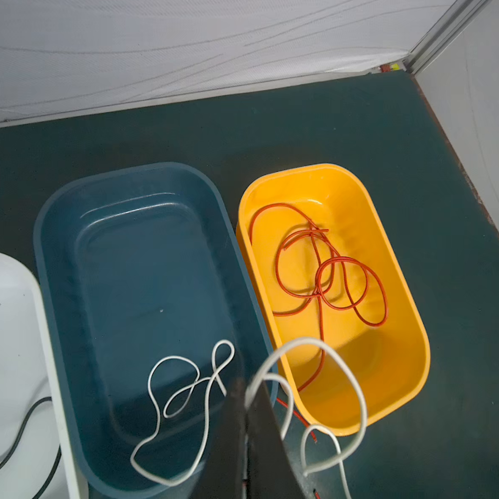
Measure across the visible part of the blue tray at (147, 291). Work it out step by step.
True size ≈ 16.7 cm
Opposite edges: (53, 349), (259, 309)
Apparent size = sqrt((259 - 53)^2 + (349 - 309)^2) = 210 px
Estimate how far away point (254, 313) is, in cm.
26.3
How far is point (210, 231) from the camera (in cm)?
31.6
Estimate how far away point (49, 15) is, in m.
0.252
